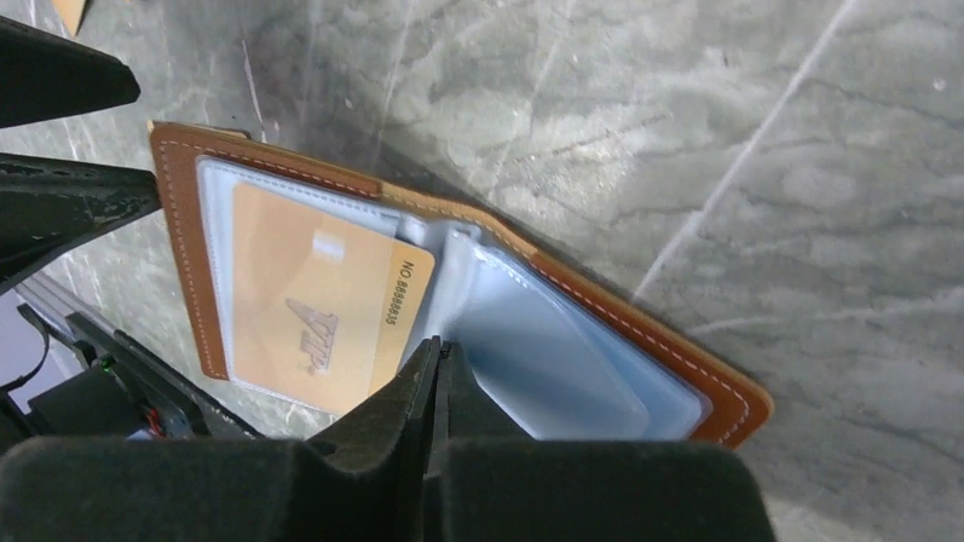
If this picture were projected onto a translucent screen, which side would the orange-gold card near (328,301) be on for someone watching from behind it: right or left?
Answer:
Right
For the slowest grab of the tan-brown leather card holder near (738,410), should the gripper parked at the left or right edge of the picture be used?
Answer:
Left
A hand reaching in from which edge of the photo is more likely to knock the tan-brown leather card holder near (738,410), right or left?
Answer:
Right
